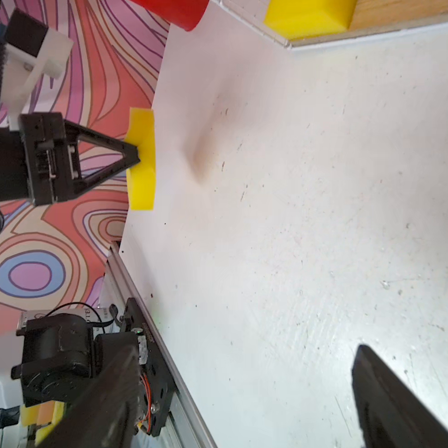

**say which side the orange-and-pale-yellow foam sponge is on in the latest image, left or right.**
left

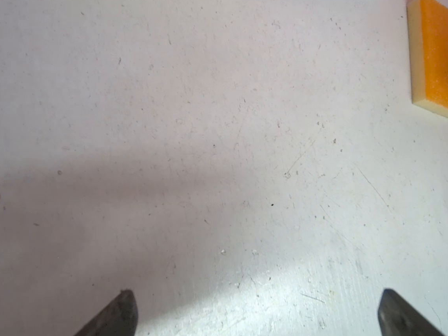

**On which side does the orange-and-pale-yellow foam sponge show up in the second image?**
right

